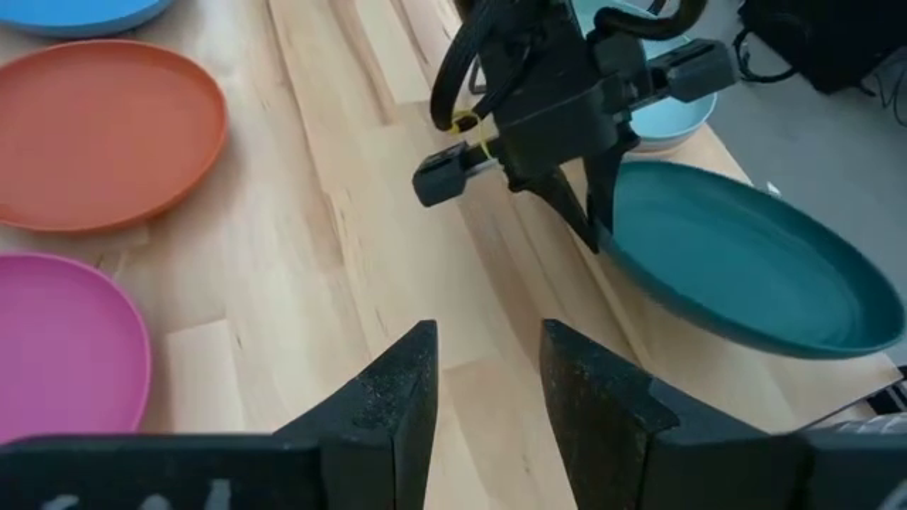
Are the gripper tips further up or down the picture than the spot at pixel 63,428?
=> In the picture, the gripper tips appear further up.
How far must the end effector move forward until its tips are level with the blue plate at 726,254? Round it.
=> Approx. 9 in.
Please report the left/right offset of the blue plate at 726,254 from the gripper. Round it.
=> About 8 in to the right.
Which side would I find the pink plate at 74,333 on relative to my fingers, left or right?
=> The pink plate at 74,333? left.
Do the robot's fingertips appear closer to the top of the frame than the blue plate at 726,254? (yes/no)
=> No.
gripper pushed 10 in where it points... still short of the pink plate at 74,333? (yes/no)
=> no
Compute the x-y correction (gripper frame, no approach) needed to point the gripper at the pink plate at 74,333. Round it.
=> Move the gripper 11 in to the left and 4 in down.
